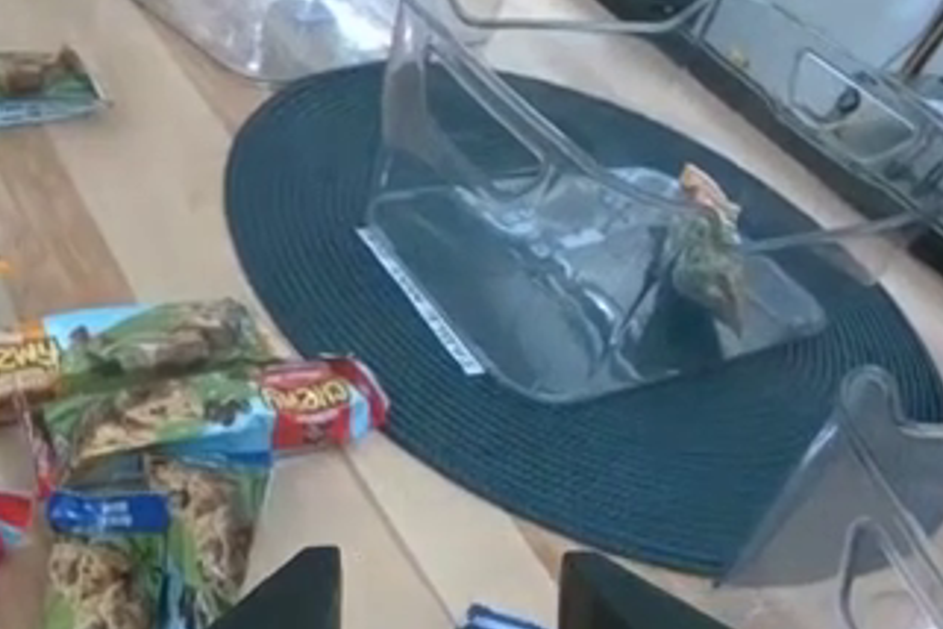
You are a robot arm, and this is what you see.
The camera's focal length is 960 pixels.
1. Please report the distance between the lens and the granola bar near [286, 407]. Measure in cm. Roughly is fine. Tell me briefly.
The granola bar near [286, 407] sits about 33 centimeters away.
